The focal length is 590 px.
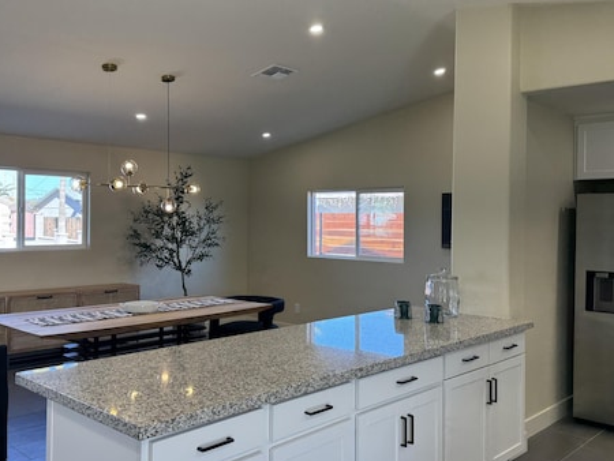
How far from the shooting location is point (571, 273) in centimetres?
463

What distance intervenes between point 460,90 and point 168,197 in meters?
4.40

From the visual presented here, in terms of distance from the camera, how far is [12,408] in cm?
447

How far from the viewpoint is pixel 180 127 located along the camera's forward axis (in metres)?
6.40

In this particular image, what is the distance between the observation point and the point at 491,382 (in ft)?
10.5

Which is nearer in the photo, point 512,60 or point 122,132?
point 512,60

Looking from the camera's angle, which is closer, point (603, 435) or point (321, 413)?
point (321, 413)

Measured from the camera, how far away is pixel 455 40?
14.1 ft

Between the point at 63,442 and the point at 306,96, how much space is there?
4.38 m

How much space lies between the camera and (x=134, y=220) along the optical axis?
7.04 m

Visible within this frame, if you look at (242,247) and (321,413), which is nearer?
(321,413)

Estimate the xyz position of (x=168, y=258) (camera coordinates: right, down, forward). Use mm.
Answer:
(-1704, 342, 7167)

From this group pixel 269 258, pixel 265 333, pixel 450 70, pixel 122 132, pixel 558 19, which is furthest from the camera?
pixel 269 258

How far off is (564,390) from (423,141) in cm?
300

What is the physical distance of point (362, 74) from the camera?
17.3ft

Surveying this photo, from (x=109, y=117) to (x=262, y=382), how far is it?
4476mm

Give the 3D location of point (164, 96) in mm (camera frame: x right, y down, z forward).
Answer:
(-1308, -1232, 5312)

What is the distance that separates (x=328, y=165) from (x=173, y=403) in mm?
5796

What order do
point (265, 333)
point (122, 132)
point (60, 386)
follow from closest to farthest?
point (60, 386), point (265, 333), point (122, 132)

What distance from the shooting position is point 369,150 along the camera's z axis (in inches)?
275

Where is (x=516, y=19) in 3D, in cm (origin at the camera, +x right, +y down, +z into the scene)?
(134, -135, 378)

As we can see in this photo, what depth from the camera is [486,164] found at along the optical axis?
12.5 feet

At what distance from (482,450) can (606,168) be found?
2464 mm
